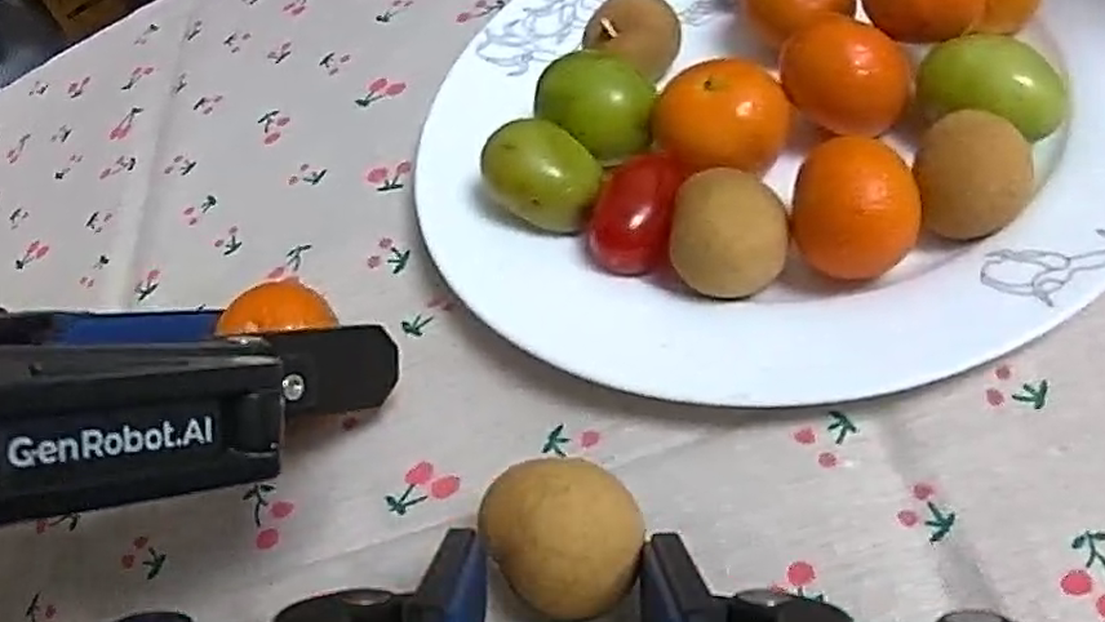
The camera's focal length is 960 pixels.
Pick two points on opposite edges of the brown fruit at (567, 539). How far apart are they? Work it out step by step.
Real span ~ 2.8 cm
Edge pixels: (536, 460), (598, 617)
Span in the image = sqrt((598 - 536)**2 + (617 - 460)**2) = 169 px
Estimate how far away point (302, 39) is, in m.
0.351
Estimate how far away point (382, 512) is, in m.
0.207
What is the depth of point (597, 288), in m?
0.215
